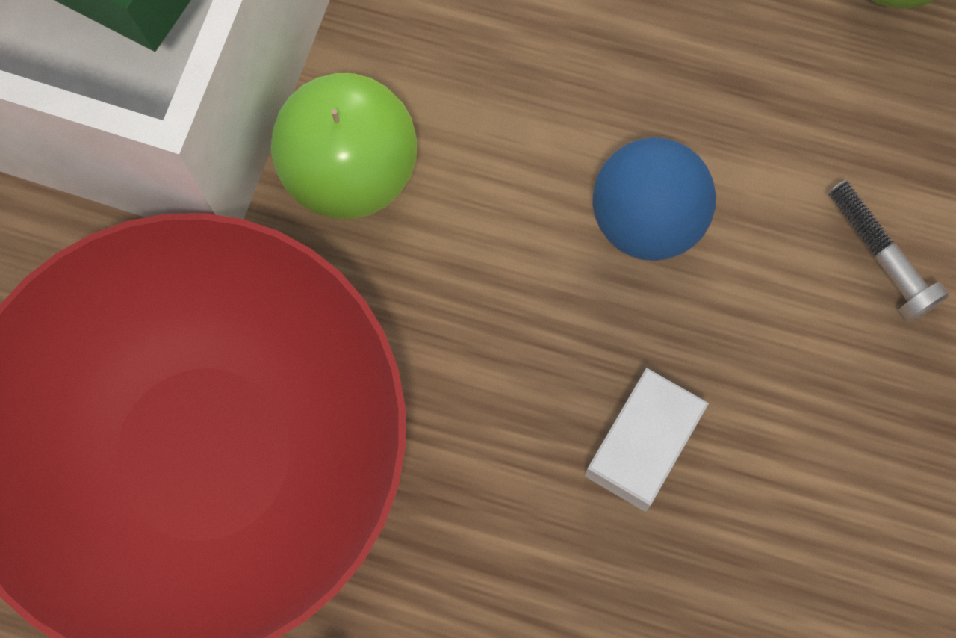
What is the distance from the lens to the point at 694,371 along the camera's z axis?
67.8 centimetres

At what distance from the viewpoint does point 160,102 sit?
28.15 inches

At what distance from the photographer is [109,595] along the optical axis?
0.634m

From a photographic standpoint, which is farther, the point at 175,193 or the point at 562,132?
the point at 562,132

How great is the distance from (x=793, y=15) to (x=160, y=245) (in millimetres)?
331

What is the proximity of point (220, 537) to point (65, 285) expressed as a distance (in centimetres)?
13.3

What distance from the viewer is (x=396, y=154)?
25.81 inches

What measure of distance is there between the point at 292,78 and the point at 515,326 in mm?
164

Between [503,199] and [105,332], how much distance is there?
198 mm

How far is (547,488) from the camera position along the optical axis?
2.183ft

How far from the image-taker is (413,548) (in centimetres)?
65.9

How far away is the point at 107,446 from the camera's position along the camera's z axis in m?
0.669

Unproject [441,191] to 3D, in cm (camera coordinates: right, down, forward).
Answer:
(-1.8, -6.2, 70.4)

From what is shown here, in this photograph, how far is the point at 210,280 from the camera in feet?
2.190

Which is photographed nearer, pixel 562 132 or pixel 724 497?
pixel 724 497

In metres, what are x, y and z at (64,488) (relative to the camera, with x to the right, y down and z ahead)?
(-0.188, 0.077, 0.657)

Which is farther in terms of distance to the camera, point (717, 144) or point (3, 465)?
point (717, 144)
